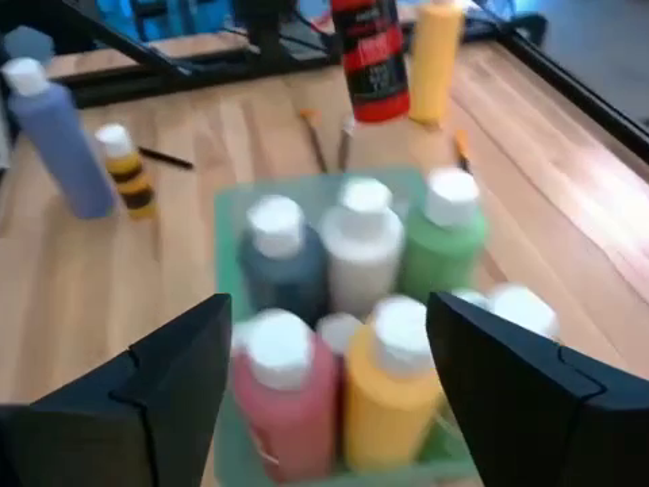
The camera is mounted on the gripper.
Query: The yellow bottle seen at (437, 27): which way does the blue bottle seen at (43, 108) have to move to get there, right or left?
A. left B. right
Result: B. right
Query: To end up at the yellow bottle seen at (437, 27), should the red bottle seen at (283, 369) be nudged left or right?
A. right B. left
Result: A. right
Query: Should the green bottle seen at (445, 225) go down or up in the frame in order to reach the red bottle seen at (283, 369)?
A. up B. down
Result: B. down
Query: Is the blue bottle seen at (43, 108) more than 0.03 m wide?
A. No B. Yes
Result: B. Yes
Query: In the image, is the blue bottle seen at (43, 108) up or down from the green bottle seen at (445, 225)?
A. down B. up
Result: B. up
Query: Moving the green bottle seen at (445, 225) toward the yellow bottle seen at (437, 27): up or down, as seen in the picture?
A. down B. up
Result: B. up
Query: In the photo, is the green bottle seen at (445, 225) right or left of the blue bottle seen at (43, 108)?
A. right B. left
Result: A. right
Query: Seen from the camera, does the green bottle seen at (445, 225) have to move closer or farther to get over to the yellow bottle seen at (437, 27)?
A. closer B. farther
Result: B. farther
